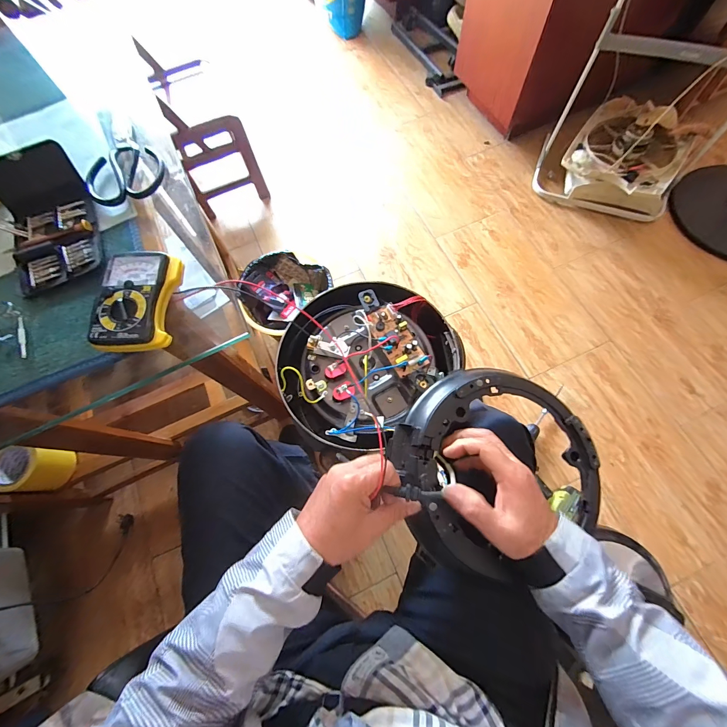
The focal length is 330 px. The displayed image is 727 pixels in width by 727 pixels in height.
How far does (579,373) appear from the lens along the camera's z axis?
103.3 centimetres

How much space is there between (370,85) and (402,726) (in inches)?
78.68

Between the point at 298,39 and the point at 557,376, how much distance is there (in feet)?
6.067

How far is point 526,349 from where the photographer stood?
3.487 feet

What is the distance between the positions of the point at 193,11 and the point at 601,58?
4.761 ft

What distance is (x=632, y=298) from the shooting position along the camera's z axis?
1100mm

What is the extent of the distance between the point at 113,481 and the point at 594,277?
1.631m

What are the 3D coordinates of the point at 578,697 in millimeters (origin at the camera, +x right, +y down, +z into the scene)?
(249, 387, 382)

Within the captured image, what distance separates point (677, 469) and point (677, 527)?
15.2 centimetres

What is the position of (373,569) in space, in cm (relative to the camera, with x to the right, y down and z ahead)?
(2.7, 53.6, 85.8)

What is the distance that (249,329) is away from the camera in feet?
3.325

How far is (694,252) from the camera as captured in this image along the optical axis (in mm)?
1165

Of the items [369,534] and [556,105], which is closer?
[369,534]

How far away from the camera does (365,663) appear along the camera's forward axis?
1.199ft

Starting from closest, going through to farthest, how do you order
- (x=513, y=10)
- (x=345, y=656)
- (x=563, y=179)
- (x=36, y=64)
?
(x=345, y=656), (x=36, y=64), (x=513, y=10), (x=563, y=179)

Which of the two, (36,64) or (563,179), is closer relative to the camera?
(36,64)

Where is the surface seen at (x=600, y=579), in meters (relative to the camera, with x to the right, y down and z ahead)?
(0.216, 0.197, 0.302)

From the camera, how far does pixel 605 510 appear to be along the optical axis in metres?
0.913

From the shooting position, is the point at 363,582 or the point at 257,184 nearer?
the point at 363,582

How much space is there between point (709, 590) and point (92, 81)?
2.166 meters

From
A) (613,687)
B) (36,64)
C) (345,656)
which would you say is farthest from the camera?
(36,64)

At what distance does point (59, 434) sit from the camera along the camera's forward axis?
1.858 feet

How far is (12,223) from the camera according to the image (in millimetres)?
414
